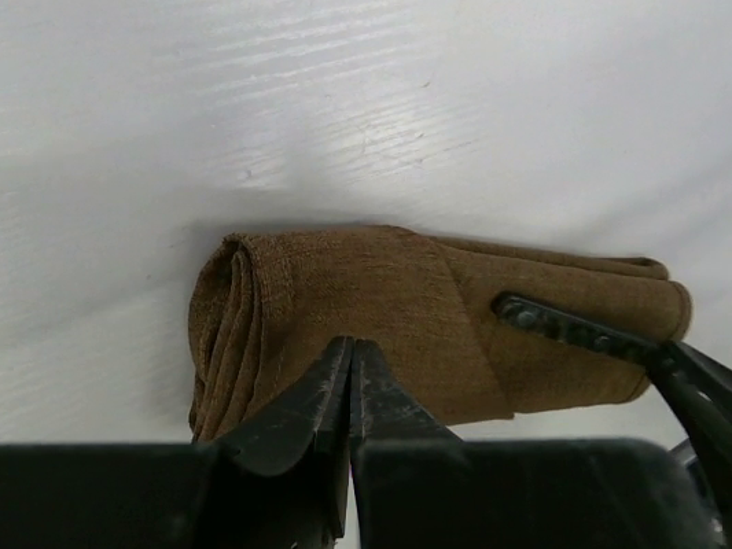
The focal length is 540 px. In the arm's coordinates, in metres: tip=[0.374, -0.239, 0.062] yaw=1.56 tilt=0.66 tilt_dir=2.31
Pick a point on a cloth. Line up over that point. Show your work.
Cloth: at (275, 294)
Spot straight below the gripper: (308, 300)
Error right in the picture ≈ -0.011 m
Error up in the picture ≈ 0.006 m
Picture right, in the arm's axes = (cos(yaw), sin(yaw)) = (cos(1.56), sin(1.56)) = (0.011, 1.000)
Picture up, in the arm's axes = (-sin(yaw), cos(yaw)) = (-1.000, 0.011)
Move = error right · picture right + error up · picture up = -0.011 · (0.011, 1.000) + 0.006 · (-1.000, 0.011) = (-0.006, -0.011) m
Goal = tip + move = (0.374, -0.239) + (-0.006, -0.011) = (0.368, -0.250) m
Distance to move = √((-0.006)² + (-0.011)²) = 0.013 m
Lined up already (within 0.02 m)? 0.013 < 0.02, so yes
